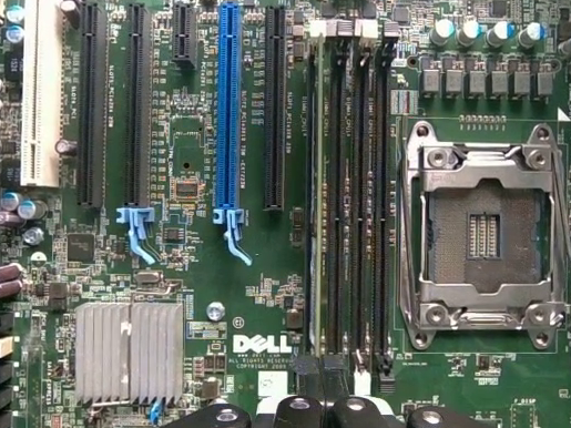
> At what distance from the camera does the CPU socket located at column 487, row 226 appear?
Roughly 19.7 cm.
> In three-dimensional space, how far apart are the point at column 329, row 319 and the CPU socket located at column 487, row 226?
Best guess: 8.4 cm.
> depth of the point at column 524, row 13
19.8 cm or so.
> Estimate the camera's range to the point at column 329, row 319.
It's about 19.7 cm away.
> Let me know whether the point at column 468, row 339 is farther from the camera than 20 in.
no
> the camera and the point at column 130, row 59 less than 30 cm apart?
yes
